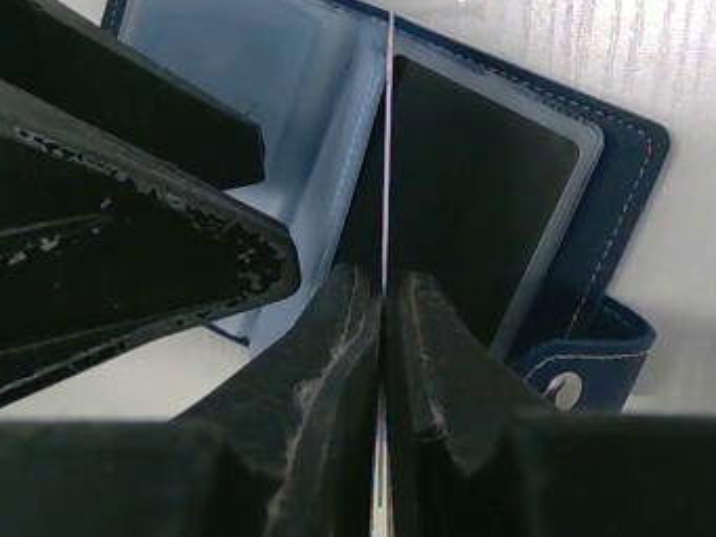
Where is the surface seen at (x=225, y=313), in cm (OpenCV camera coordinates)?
(-2.4, 0.8, 15.5)

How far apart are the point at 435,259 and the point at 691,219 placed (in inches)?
2.39

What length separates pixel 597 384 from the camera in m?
0.18

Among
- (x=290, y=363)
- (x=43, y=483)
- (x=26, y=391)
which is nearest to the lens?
(x=43, y=483)

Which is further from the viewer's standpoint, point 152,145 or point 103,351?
point 152,145

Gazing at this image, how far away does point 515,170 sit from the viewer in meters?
0.19

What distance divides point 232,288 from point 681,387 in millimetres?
108

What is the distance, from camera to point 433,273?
20.2 centimetres

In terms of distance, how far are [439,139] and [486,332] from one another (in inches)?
1.90

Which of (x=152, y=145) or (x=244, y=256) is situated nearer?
(x=244, y=256)

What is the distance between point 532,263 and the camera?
194 mm

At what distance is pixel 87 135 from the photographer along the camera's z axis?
138mm

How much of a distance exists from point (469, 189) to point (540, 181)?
0.68 inches

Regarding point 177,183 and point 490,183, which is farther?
point 490,183

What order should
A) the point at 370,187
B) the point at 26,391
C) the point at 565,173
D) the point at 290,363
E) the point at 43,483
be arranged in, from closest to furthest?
the point at 43,483
the point at 290,363
the point at 26,391
the point at 565,173
the point at 370,187

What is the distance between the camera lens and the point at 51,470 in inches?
1.29

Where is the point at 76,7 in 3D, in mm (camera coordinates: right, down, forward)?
(-89, -83, 256)

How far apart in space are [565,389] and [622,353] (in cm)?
1.7

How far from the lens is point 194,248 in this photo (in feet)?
0.48

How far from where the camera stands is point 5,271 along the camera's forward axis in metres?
0.14

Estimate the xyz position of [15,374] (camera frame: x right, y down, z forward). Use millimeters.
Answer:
(-56, 17, 140)

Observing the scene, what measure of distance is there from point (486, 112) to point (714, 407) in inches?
3.42

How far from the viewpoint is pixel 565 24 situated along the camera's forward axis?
7.41 inches
